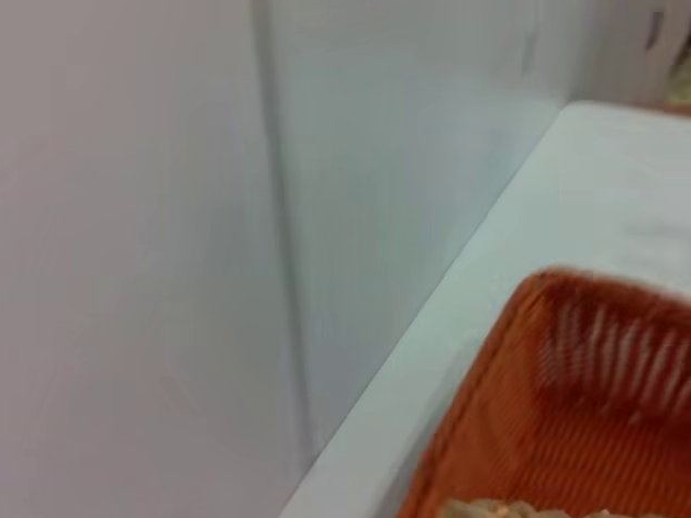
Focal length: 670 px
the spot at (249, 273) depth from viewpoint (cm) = 32.0
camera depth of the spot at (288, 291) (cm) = 35.5
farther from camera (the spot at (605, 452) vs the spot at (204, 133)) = spot at (605, 452)
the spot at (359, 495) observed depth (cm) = 44.3
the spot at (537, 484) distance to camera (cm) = 42.8
